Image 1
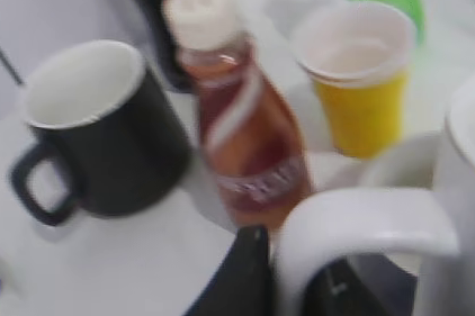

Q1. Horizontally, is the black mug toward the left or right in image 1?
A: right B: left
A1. B

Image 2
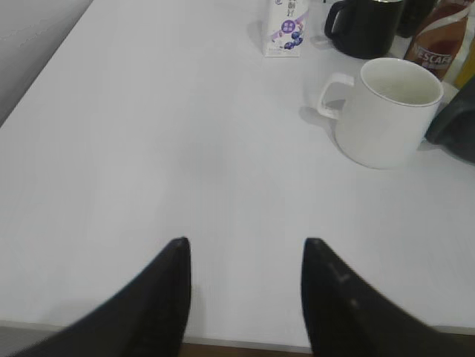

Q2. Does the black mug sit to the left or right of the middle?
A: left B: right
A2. B

